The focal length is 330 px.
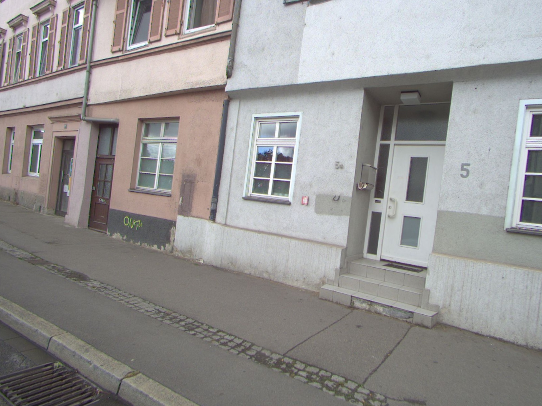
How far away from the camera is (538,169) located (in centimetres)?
417

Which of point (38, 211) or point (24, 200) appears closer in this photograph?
point (38, 211)

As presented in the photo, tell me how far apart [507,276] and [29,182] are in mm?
14710

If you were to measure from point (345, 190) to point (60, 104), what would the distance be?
10.2 meters

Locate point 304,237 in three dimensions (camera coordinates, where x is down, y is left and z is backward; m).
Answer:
(0.60, -0.62, -6.04)

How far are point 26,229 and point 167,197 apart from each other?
402 cm

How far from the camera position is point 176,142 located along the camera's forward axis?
27.4ft

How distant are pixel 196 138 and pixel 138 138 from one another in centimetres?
224

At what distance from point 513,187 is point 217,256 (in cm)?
530

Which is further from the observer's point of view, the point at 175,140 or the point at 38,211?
the point at 38,211

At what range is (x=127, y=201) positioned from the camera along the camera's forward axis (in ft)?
29.5

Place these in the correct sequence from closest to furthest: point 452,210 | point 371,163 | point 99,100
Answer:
point 452,210, point 371,163, point 99,100

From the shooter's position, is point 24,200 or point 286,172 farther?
point 24,200

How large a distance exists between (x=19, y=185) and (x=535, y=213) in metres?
15.9

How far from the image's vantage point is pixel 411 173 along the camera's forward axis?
6.01m

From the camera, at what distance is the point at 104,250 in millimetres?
7629

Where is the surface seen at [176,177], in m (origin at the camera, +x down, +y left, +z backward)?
(-0.58, 2.19, -8.03)

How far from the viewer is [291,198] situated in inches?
248

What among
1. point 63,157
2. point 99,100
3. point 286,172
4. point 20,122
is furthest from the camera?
point 20,122

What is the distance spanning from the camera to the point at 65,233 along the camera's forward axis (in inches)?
357

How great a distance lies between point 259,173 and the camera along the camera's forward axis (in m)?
7.14

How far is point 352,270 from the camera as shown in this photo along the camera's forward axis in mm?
5566

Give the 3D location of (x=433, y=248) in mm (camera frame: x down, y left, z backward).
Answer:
(761, -2803, -5578)
